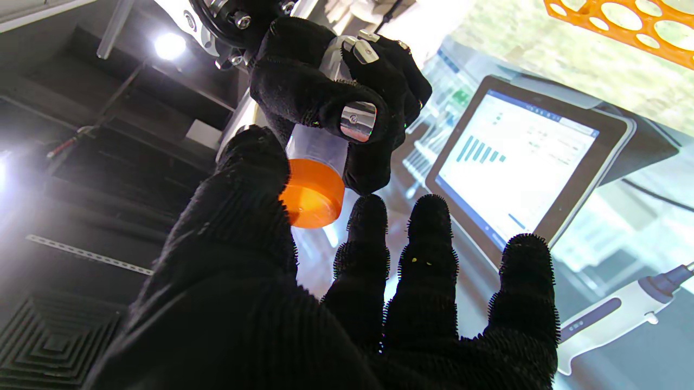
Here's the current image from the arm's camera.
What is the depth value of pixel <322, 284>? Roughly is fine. around 104 cm
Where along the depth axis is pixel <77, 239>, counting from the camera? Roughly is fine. around 244 cm
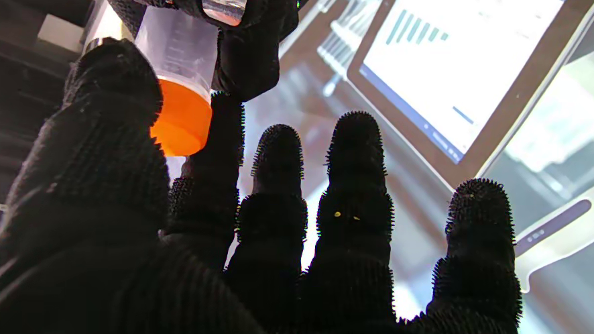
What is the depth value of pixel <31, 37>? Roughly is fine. around 351 cm
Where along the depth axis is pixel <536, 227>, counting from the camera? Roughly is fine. around 57 cm
